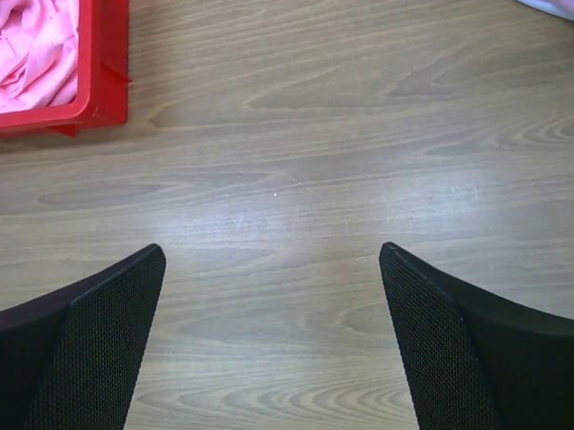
I need the image direction: is the pink cloth at (27, 23) up or down from the red tray at (98, 106) in this shot? up
If the robot's other arm moved the pink cloth at (27, 23) into line with this gripper, toward which side of the image would it move it? right
Does the gripper overshoot the red tray at (98, 106) with its fingertips when it advances 400 mm in its pointing direction? True or false? true
